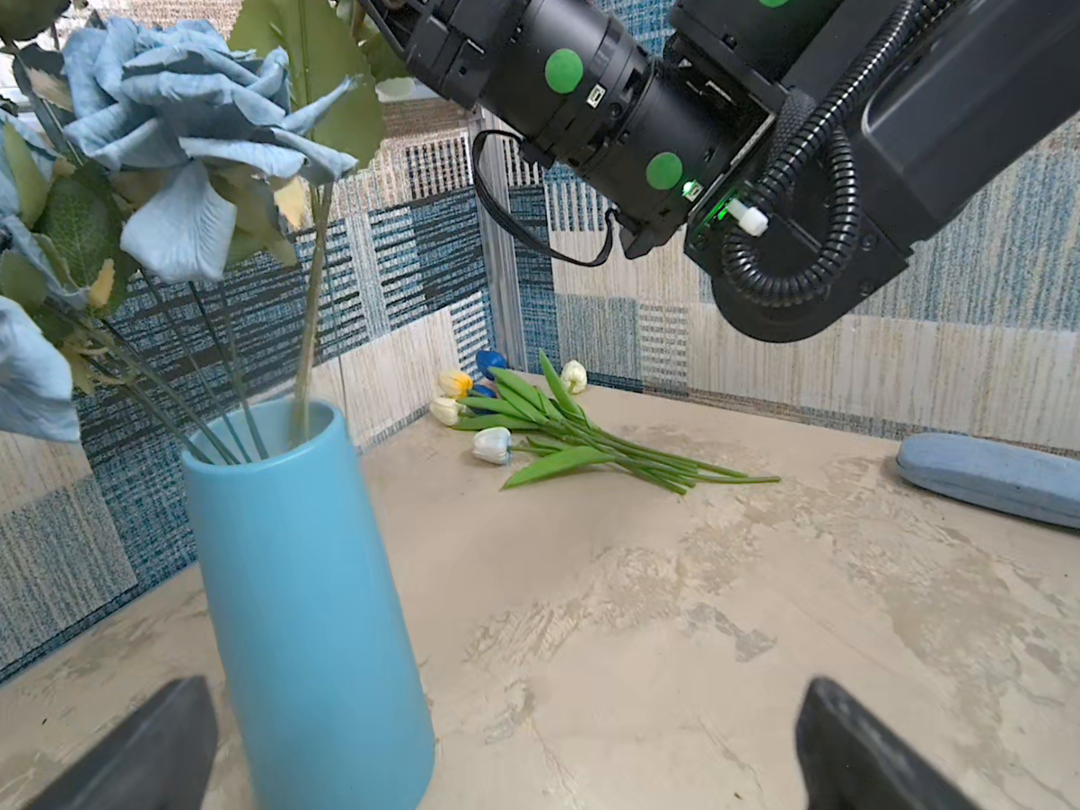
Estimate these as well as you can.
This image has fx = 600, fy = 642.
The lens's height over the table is 13.0 inches.
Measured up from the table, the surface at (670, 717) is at 0.0 inches.
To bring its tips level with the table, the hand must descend 9.8 inches.
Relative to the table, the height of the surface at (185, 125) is 13.4 inches.
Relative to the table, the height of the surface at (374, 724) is 3.0 inches.
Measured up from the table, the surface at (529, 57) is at 13.7 inches.
